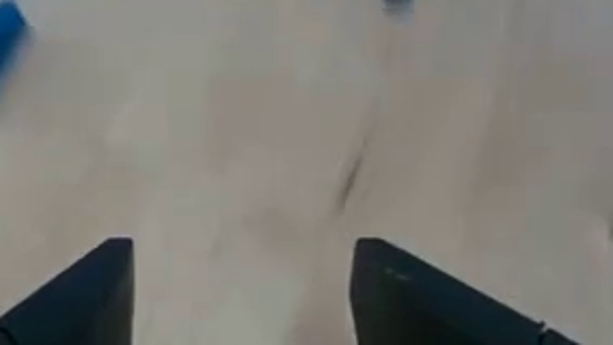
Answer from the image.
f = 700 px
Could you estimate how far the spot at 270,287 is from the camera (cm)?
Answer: 24.7 centimetres, roughly.
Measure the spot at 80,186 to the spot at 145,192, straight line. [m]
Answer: I'd say 0.026 metres.
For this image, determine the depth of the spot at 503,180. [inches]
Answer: 10.5 inches or so.
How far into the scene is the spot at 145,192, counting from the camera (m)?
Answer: I'd say 0.261 metres.
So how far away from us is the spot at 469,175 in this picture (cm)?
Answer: I'd say 26.6 centimetres.
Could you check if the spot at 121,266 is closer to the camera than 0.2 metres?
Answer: yes
